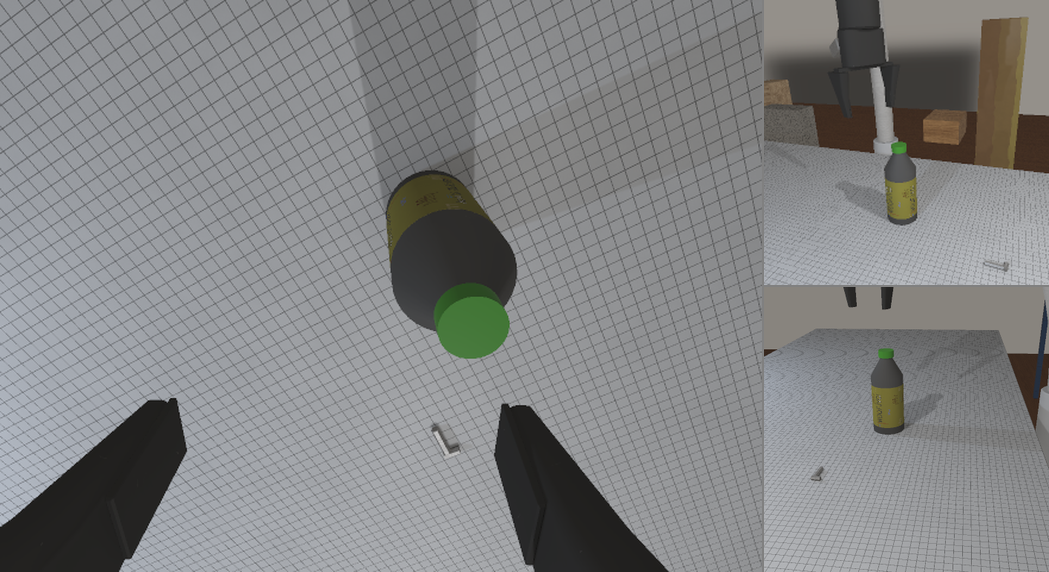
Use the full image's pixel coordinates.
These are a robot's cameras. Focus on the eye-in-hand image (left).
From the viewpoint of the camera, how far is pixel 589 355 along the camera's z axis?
40.1cm

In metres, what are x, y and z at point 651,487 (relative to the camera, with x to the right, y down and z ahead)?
(0.269, 0.200, 0.468)

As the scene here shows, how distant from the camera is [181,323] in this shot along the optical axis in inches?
15.00

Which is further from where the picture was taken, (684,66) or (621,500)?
(621,500)

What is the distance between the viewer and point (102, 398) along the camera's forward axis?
411 mm

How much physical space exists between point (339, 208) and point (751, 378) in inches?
15.25

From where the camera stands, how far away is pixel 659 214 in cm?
34.9

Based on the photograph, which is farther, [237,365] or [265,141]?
[237,365]

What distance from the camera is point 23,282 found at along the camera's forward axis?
36.4cm

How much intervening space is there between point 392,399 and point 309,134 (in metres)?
0.233

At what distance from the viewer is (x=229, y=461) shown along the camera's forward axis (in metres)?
0.444

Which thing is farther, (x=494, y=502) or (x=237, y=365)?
(x=494, y=502)

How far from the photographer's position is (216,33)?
0.965 ft

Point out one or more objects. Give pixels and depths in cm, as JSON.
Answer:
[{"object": "bottle", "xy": [449, 264], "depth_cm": 21.3}, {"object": "hex key", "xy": [445, 445], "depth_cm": 43.2}]

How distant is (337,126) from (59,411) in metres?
0.349

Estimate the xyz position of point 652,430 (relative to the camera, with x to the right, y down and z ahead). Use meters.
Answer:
(0.252, 0.135, 0.437)

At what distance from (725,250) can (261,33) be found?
37.0 centimetres

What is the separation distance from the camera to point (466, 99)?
31.3cm
